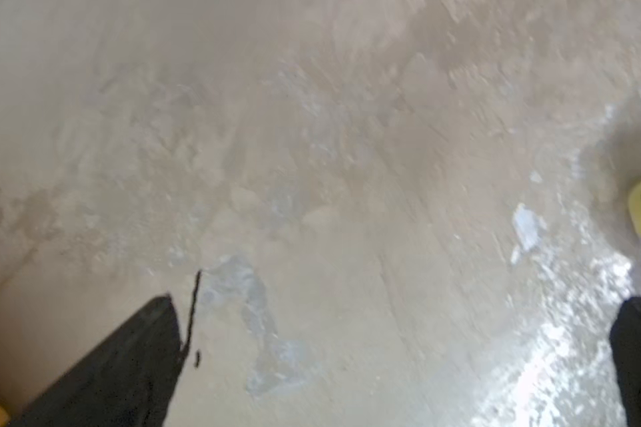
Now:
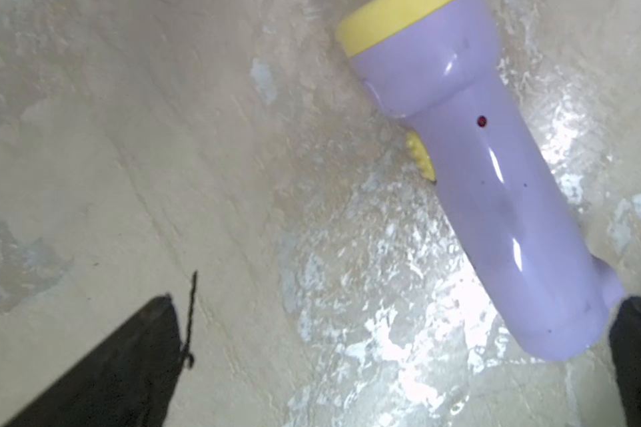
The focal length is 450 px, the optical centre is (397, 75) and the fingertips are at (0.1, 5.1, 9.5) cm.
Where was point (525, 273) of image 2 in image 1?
out of view
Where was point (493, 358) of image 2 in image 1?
out of view
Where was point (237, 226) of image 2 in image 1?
[480, 360]
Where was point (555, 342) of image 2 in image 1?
out of view
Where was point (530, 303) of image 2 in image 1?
out of view
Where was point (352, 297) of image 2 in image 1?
out of view
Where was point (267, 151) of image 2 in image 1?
[519, 293]
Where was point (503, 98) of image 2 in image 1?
out of view
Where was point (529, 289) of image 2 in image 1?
out of view
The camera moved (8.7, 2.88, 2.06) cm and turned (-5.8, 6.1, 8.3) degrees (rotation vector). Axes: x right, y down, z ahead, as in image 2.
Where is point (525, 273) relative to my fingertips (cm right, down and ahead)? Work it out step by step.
Same point in image 1: out of view, so can't triangulate
Estimated depth: about 13.5 cm
Right of the camera: about 3.8 cm
Down from the camera: about 5.6 cm
Offset = (right, down, depth) - fingertips = (3.8, 5.6, 13.5) - (0.1, 5.1, 9.5) = (3.7, 0.5, 4.0) cm
Would closing now pinch that exact spot? no
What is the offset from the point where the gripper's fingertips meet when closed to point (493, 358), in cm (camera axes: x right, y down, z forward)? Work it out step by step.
Same point in image 1: out of view, so can't triangulate
Estimated depth: about 17.2 cm
Right of the camera: about 3.7 cm
Down from the camera: about 10.1 cm
Offset = (right, down, depth) - fingertips = (3.7, 10.1, 17.2) - (0.1, 5.1, 9.5) = (3.6, 5.0, 7.7) cm
Would closing now pinch that exact spot? no
